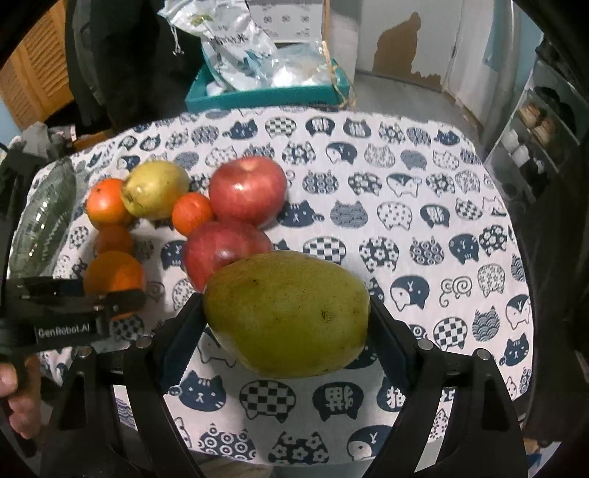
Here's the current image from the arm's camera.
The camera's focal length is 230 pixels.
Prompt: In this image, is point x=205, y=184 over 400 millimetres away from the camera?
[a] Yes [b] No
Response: [b]

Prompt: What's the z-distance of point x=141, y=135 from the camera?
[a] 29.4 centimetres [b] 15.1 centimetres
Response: [a]

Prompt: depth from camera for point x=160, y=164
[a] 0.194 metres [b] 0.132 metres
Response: [a]

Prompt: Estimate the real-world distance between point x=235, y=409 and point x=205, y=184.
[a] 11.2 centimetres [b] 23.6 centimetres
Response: [b]

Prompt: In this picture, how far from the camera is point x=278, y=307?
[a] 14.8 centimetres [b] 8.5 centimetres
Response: [b]

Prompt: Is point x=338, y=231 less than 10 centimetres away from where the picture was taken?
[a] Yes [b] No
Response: [b]

